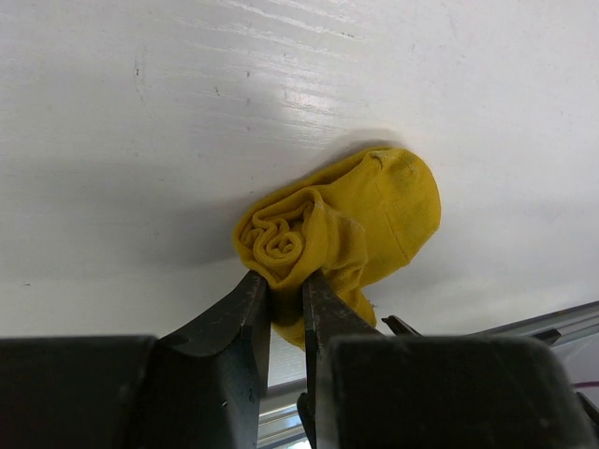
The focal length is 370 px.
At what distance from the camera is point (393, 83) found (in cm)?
13.2

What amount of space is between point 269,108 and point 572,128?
180mm

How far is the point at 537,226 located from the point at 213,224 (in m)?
0.237

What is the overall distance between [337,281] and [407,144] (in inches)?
2.55

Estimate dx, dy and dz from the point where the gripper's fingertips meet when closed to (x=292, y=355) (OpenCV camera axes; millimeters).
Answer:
(0, 63, 80)

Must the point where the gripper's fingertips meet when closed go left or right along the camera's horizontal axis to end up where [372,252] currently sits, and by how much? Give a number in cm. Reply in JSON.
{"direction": "right", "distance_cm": 3.8}

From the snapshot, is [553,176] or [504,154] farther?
[553,176]

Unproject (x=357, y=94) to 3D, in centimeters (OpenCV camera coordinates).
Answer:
(2.0, -4.8, 12.9)

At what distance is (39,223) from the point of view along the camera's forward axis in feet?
0.363

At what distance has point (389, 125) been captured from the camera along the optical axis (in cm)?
14.4

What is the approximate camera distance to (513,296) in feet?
1.103

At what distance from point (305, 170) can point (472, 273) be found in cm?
18.2

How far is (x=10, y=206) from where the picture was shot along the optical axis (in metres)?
0.104

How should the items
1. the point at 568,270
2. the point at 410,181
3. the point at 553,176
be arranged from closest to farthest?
the point at 410,181 → the point at 553,176 → the point at 568,270

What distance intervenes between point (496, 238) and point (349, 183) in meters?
0.155

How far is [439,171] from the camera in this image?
0.175 metres

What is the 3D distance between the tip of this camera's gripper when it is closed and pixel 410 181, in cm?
6.3

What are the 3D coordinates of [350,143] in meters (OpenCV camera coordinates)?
(0.019, -0.033, 0.142)

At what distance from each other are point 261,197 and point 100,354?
0.360 feet

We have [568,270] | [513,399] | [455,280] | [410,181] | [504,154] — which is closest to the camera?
[513,399]

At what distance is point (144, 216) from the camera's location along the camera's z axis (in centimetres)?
12.4

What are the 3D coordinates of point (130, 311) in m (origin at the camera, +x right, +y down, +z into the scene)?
(-0.070, 0.033, 0.149)

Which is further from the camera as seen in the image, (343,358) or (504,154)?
(504,154)

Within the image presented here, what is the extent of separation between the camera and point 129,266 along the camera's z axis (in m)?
0.135

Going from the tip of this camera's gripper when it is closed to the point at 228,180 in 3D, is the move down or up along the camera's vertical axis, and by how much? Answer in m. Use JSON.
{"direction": "up", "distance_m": 0.034}

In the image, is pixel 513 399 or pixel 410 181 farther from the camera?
pixel 410 181

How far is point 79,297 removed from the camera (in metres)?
0.135
